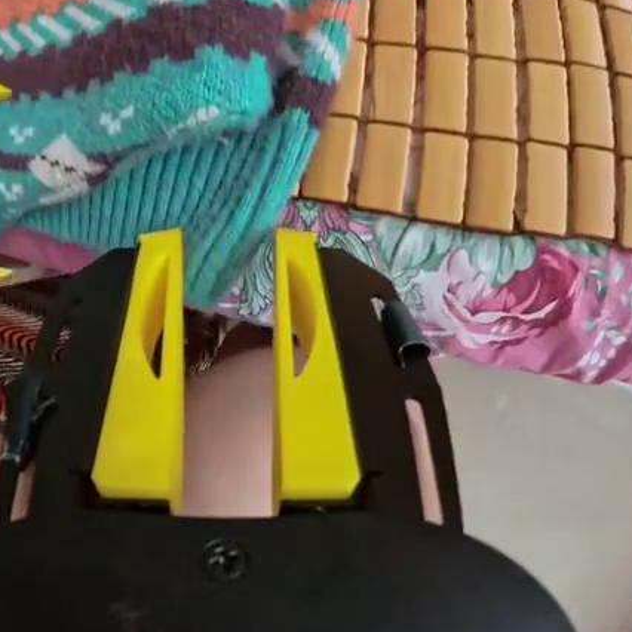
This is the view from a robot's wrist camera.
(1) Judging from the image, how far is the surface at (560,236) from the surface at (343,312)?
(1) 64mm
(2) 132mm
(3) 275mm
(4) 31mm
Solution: 2
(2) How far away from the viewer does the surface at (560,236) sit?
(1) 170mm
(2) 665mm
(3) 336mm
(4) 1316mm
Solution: 1
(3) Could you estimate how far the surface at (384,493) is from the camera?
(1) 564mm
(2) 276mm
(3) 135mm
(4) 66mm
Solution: 4
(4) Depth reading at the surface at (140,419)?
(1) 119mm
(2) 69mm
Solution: 2
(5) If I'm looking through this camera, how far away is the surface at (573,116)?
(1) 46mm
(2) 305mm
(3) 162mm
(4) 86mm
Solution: 3
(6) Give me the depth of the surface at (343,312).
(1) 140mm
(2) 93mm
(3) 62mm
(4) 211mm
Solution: 2
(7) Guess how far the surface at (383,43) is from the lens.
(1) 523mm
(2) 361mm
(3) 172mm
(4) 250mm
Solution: 3
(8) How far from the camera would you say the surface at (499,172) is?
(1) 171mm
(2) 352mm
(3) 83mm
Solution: 1
